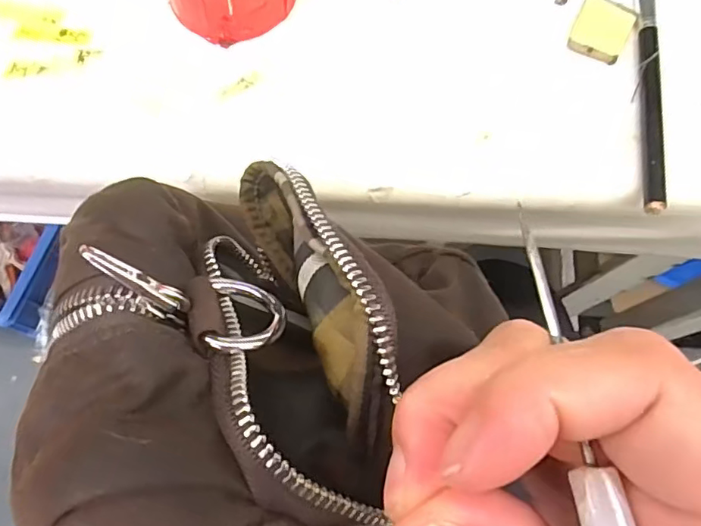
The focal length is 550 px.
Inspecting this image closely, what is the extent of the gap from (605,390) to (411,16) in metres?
0.30

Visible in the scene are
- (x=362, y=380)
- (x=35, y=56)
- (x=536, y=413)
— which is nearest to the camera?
(x=536, y=413)

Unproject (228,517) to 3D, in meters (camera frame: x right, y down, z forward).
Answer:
(-0.026, 0.052, 0.110)

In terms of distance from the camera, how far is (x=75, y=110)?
31.0cm

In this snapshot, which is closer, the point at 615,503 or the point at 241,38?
the point at 615,503

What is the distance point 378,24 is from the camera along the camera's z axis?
341 mm

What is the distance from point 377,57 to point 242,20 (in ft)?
0.27

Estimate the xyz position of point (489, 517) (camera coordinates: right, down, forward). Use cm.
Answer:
(2.6, 4.9, 10.8)

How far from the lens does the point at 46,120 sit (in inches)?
12.07

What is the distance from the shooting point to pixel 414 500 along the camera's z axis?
0.11 m

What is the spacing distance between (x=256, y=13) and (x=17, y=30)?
150mm

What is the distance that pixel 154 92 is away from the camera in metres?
0.32

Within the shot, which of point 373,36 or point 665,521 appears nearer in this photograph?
point 665,521

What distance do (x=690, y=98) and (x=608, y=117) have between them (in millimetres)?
44

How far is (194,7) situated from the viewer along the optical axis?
31.1 centimetres

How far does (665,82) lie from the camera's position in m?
0.32

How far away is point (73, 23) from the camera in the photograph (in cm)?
32.8

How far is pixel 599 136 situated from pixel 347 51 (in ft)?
0.50

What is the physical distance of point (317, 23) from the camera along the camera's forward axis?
33.7cm

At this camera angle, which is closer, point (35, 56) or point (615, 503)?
point (615, 503)

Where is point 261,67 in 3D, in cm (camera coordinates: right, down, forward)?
(-5.5, -11.6, 32.1)

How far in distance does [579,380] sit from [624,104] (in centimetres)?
26.6

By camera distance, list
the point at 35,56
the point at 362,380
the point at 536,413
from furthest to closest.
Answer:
the point at 35,56 → the point at 362,380 → the point at 536,413
